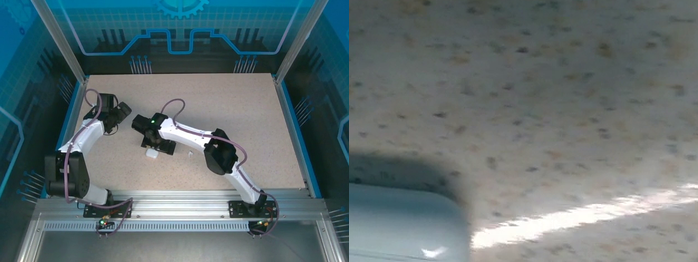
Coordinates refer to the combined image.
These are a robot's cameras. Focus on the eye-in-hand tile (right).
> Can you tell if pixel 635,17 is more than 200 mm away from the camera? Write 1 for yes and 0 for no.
0
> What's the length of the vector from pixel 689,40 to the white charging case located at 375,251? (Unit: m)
They're about 0.108 m apart.
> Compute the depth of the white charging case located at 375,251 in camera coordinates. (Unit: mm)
Approximately 121 mm.
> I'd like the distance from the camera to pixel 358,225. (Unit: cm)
It's 12.1 cm away.
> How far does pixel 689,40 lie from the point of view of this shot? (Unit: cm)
12.9 cm.
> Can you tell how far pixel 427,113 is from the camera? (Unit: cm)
Looks like 13.2 cm.
